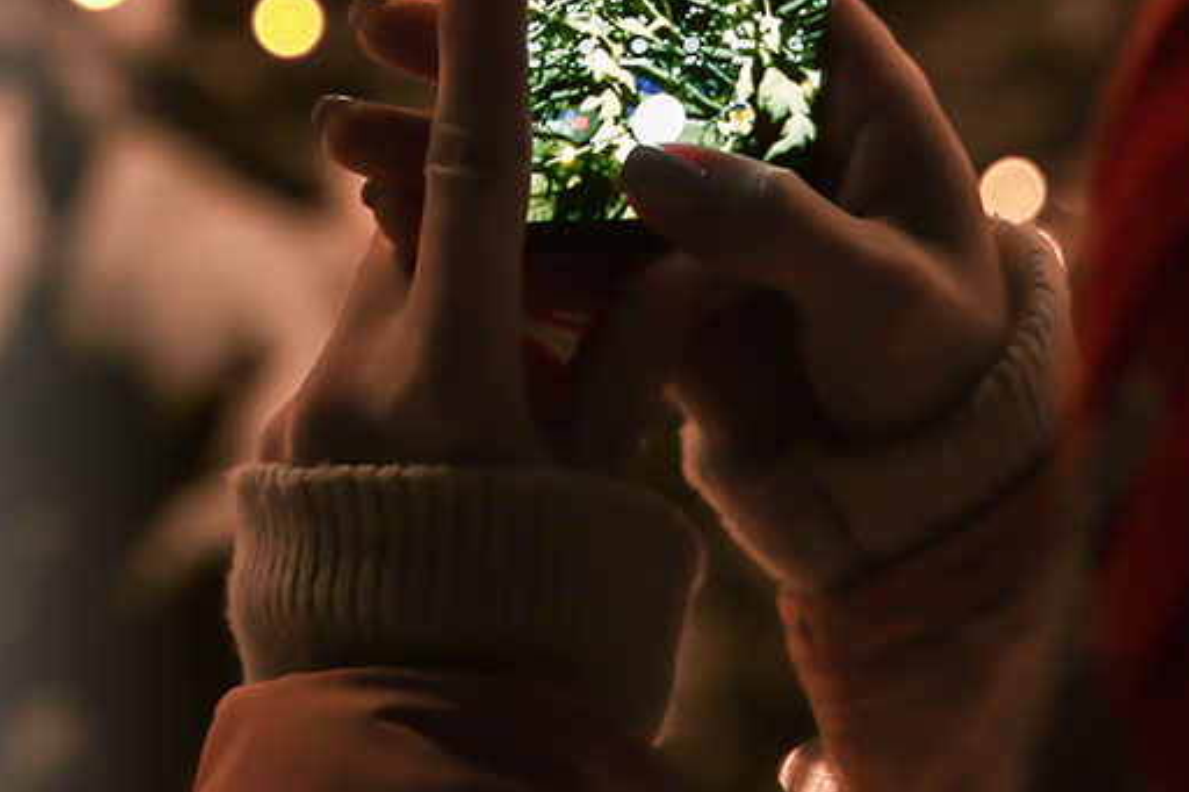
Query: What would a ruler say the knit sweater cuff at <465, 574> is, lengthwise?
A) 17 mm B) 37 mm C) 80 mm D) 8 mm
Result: C)
